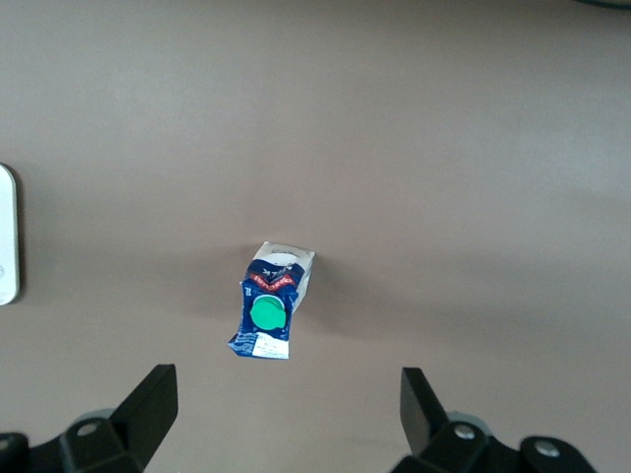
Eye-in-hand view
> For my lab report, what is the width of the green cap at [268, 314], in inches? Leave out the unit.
1.4
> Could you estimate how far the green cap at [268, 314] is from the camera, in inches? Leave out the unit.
14.7
